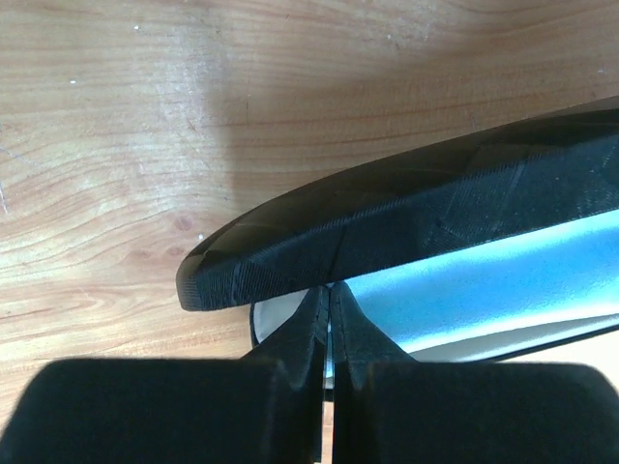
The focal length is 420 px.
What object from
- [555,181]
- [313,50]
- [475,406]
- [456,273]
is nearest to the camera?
[475,406]

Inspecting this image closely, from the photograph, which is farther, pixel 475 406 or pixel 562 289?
pixel 562 289

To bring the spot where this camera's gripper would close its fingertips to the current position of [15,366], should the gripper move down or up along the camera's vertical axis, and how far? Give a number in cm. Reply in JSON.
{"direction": "down", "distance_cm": 3.1}

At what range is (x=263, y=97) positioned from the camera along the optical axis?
4.83 inches

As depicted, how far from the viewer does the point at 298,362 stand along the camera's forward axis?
0.254 feet

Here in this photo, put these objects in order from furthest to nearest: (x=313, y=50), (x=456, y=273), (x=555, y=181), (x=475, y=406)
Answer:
(x=456, y=273), (x=313, y=50), (x=555, y=181), (x=475, y=406)

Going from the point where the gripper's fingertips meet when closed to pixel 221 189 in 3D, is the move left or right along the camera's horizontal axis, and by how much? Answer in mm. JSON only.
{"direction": "left", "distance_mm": 36}

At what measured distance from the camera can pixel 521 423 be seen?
29mm

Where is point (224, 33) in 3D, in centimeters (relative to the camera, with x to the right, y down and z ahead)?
(-2.3, -5.4, 11.4)

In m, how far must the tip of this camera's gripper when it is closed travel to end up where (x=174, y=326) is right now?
0.061

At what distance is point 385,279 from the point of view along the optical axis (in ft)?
0.467

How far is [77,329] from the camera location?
0.156 metres

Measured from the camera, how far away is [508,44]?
0.394ft

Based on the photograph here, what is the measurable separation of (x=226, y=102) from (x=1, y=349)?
0.408ft

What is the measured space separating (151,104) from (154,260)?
0.052 meters

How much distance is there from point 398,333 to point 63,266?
0.116 meters

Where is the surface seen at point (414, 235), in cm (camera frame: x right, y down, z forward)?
(2.1, 0.1, 8.3)

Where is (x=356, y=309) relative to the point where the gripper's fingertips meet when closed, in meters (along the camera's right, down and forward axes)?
(0.004, 0.001, -0.036)

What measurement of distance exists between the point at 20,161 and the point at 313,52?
0.299ft

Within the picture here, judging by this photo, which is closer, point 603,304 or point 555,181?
point 555,181

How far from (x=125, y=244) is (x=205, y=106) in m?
0.054

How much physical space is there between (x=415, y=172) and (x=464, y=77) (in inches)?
2.36

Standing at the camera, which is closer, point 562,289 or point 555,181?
point 555,181

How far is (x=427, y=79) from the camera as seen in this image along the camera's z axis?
0.123 m

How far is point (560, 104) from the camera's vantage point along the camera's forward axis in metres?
0.129

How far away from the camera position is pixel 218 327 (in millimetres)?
160

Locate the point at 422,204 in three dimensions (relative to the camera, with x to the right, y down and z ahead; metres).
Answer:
(0.022, -0.005, 0.079)
